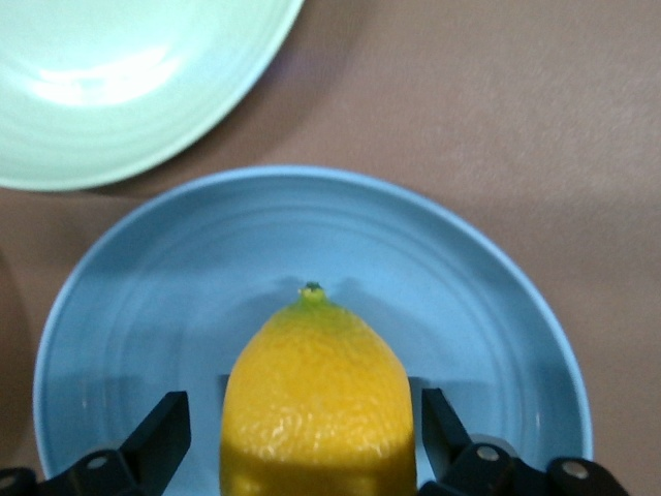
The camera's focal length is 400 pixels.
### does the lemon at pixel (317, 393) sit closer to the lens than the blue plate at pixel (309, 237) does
Yes.

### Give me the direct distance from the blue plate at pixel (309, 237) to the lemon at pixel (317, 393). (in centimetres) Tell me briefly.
Best guess: 5.6 centimeters.

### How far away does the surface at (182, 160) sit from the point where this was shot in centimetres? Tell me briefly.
It's about 15.5 centimeters away.

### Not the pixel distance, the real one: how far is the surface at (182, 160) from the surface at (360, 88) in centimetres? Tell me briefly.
approx 7.3 centimeters

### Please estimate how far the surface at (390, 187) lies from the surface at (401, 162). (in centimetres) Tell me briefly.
Just about 2.1 centimeters.

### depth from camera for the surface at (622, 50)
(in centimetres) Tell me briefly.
I'd say 13.0 centimeters.

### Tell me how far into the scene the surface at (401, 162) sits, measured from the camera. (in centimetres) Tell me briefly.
14.5 centimeters from the camera.

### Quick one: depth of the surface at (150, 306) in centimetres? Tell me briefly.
Depth: 15.0 centimeters.

